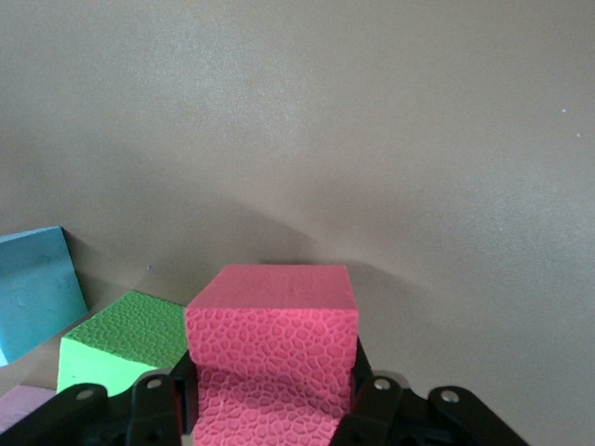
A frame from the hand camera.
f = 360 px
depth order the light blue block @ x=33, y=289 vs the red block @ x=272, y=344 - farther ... the light blue block
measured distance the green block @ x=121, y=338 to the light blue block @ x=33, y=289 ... 0.063 m
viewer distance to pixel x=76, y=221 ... 0.220 m
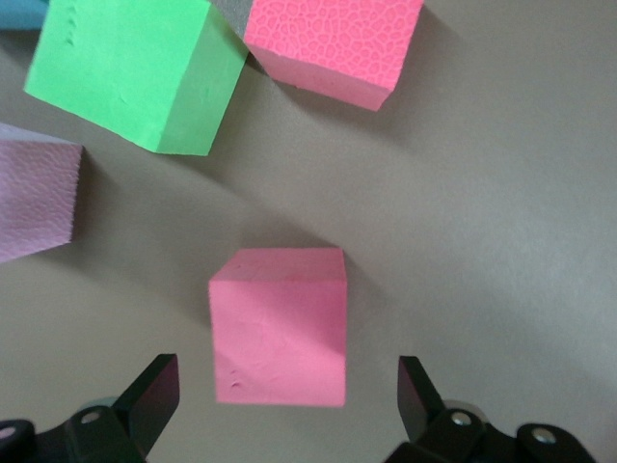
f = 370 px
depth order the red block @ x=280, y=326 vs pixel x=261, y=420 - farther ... pixel x=261, y=420
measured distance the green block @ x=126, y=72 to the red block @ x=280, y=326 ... 0.120 m
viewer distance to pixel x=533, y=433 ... 0.096 m
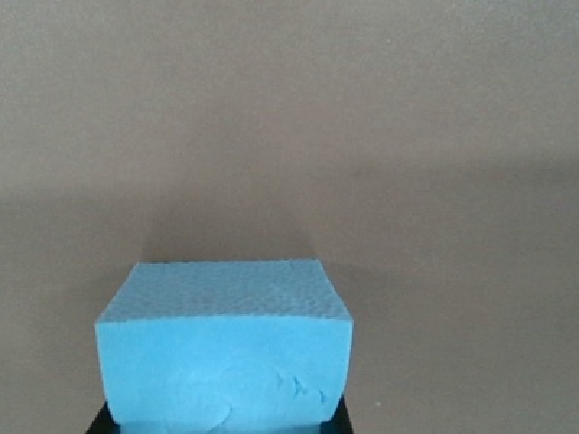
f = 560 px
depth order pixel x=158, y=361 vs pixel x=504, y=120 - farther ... pixel x=504, y=120
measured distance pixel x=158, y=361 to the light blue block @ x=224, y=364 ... 0.015 m
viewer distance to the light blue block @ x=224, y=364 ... 0.125 m
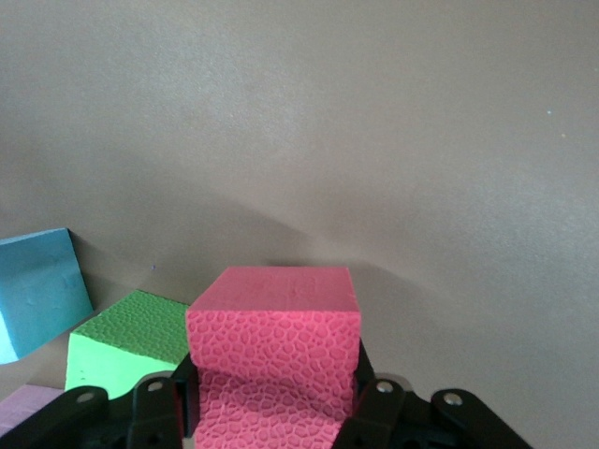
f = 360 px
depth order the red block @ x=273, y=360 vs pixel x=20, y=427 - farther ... the red block @ x=273, y=360
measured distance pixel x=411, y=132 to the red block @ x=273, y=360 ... 0.141 m
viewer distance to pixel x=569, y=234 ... 0.200 m
